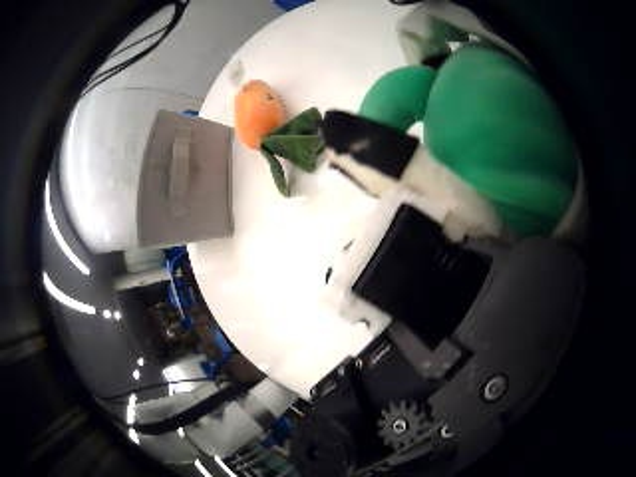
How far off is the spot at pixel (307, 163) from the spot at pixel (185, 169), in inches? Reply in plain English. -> Roughly 7.3 inches.
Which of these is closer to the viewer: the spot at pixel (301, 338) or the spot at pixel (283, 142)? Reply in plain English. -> The spot at pixel (283, 142) is closer.
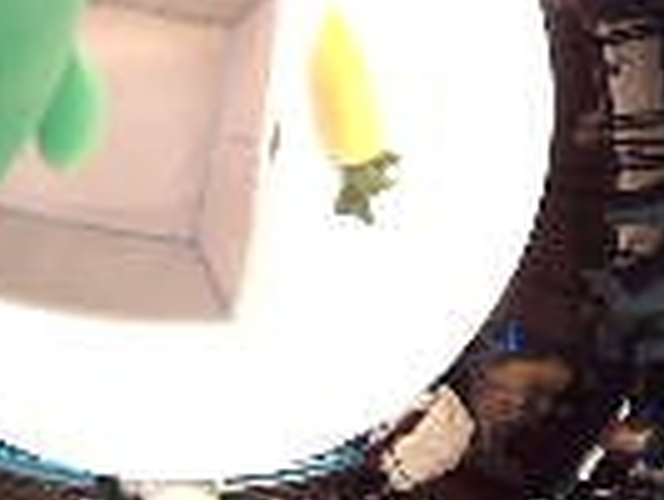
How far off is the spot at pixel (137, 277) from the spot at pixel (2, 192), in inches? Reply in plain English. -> Roughly 6.5 inches.
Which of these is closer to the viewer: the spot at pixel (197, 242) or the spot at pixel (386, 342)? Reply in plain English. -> The spot at pixel (197, 242) is closer.
